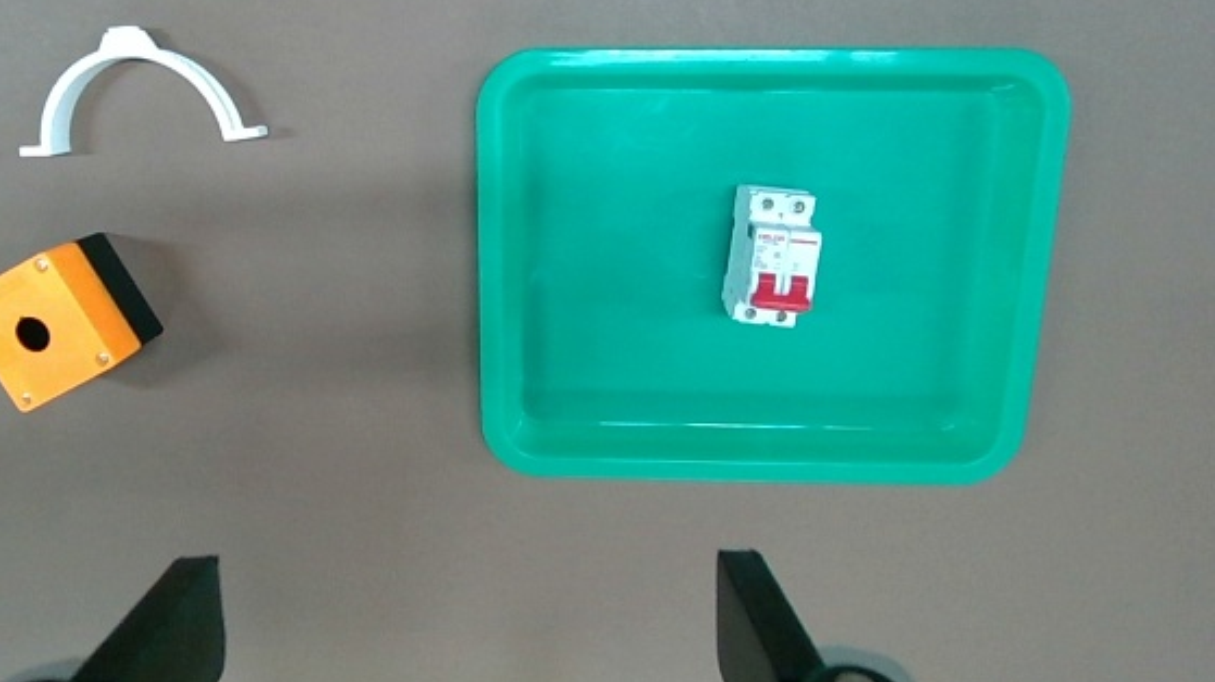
(1) Width across the green tray near (614, 150), please. (in m) Number only.
Solution: 0.329
(2) How far is the green tray near (614, 150) from where the picture was taken in m? Number only.
Solution: 0.512
